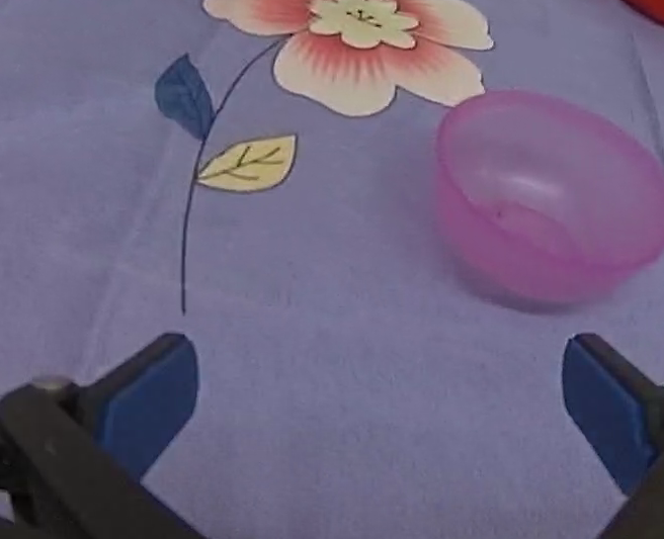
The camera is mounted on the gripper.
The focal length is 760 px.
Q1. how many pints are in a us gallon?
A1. there are 8 pints in a us gallon.

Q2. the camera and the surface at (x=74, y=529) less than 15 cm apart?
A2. yes

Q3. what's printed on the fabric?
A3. a big flower with a stem and leaves

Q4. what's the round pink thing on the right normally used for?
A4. holding food or small items

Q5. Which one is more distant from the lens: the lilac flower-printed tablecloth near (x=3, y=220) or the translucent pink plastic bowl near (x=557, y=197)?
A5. the translucent pink plastic bowl

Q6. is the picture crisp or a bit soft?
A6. a bit soft and grainy

